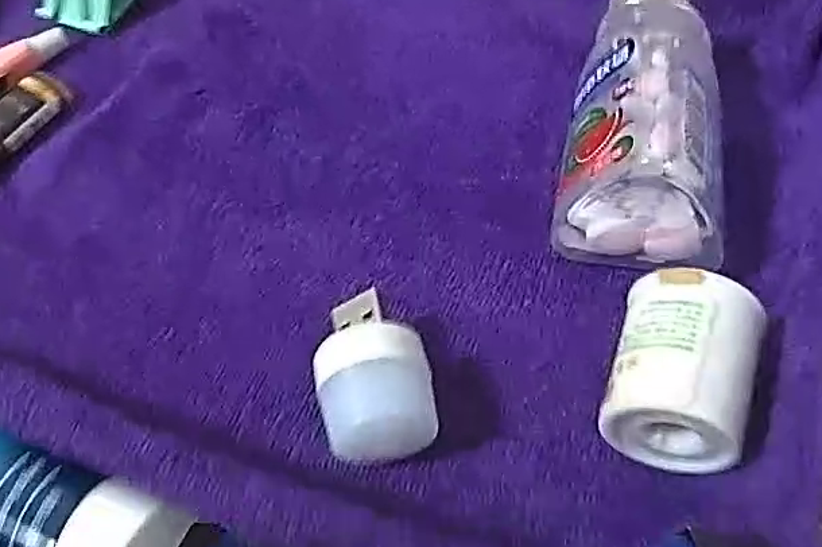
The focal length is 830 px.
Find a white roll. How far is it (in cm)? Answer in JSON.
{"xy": [687, 350], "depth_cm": 15.0}
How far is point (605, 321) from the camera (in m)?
0.185
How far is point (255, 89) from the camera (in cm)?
23.7
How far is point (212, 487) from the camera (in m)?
0.140
